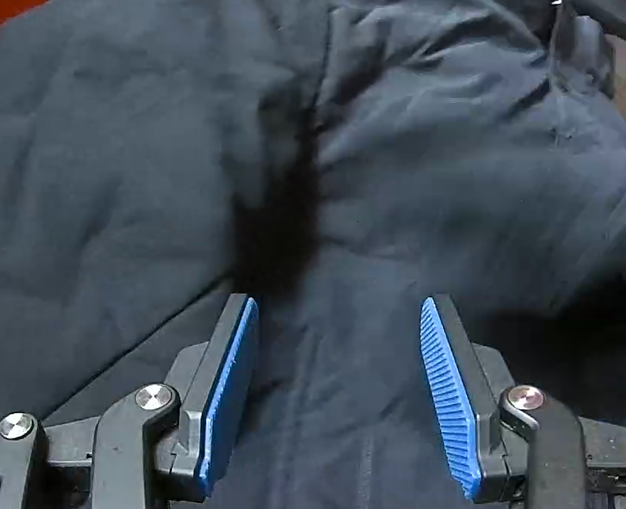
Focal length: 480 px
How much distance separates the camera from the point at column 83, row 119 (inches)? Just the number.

7.3

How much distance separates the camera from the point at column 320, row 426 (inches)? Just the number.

7.6

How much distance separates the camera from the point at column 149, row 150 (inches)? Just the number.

7.3

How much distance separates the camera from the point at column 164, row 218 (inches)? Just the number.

7.0

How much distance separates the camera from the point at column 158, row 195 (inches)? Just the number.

7.1

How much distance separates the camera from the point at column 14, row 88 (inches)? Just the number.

7.1

